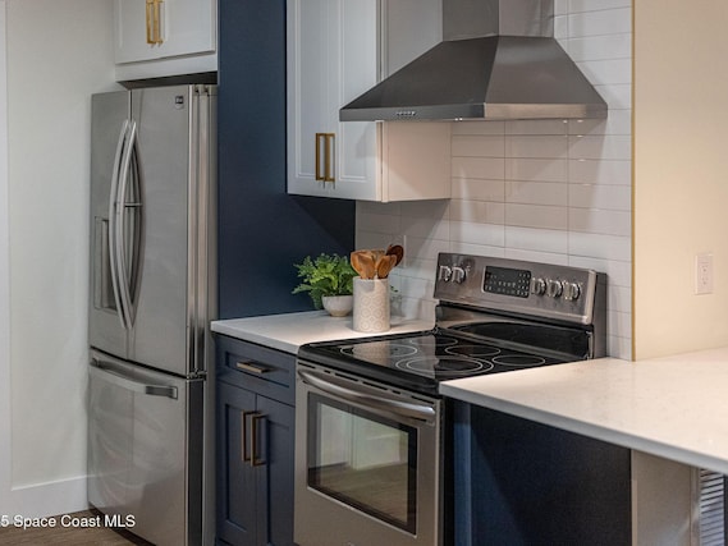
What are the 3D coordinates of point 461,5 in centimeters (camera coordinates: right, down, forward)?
(29, -79, 330)

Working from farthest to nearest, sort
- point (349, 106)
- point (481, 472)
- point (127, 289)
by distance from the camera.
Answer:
point (127, 289) → point (349, 106) → point (481, 472)

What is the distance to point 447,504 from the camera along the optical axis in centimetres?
285

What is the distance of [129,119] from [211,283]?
697 mm

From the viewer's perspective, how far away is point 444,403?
2854mm

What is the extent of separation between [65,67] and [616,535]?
2.76m

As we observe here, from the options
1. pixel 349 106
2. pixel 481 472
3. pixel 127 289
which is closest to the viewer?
pixel 481 472

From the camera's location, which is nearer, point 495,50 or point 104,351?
point 495,50

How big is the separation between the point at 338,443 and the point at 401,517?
1.18ft

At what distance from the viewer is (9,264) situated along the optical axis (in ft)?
14.0

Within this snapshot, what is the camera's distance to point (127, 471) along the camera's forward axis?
414 cm

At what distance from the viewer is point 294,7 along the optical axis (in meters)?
3.84

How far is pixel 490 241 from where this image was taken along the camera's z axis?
11.6 ft

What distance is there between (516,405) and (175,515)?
5.50 feet

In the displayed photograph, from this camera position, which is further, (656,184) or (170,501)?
(170,501)

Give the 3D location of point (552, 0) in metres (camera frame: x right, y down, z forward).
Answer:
(0.55, -0.79, 3.24)

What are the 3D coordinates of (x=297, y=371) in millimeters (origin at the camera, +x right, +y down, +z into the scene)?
(-202, 299, 3388)

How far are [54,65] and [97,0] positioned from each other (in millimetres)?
315

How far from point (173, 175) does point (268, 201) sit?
341mm

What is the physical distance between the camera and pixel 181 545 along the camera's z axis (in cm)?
385

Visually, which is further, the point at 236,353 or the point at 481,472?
the point at 236,353

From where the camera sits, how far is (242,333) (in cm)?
365

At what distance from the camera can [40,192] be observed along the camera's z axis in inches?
170
